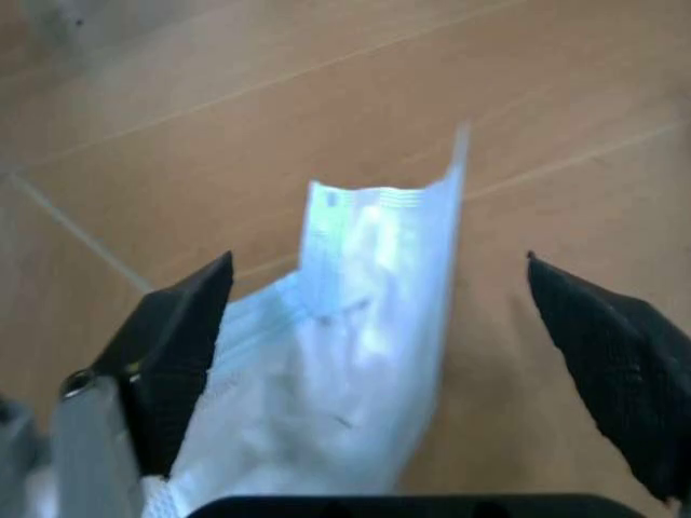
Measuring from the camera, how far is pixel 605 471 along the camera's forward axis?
121 mm

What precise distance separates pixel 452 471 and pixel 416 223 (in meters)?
0.087

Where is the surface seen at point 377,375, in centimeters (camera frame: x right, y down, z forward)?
(1.5, 3.6, 14.9)

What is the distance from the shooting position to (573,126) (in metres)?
0.205

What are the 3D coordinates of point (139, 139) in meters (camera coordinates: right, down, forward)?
(-0.159, -0.072, 0.272)

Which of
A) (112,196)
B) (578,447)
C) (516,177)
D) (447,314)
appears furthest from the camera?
(112,196)

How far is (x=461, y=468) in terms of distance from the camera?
128 mm

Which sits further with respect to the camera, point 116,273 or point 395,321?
point 116,273

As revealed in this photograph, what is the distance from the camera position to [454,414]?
138 mm

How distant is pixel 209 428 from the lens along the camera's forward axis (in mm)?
149

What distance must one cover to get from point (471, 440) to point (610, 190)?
12.8 centimetres

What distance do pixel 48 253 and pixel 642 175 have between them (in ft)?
1.158

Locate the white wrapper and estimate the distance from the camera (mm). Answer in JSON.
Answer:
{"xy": [346, 357], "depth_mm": 154}

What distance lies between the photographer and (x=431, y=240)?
17.3 cm

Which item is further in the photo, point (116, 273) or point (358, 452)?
point (116, 273)

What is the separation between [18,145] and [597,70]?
1.495ft

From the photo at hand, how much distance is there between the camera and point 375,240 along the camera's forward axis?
0.174 meters

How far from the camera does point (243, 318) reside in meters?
0.168
